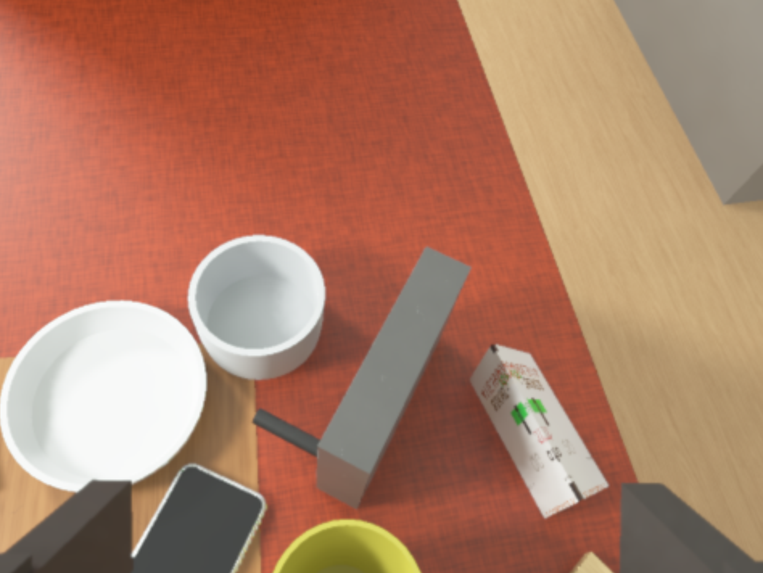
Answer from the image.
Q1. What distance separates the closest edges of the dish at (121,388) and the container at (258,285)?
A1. About 0.5 cm.

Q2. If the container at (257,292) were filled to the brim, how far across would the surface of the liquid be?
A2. About 9.2 cm.

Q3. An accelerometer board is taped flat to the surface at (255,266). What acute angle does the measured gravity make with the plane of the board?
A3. About 3°.

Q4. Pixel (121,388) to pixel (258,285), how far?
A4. About 13.5 cm.

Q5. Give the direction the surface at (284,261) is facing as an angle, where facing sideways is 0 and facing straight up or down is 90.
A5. About 1°.

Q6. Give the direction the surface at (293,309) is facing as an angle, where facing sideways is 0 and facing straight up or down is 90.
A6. About 90°.

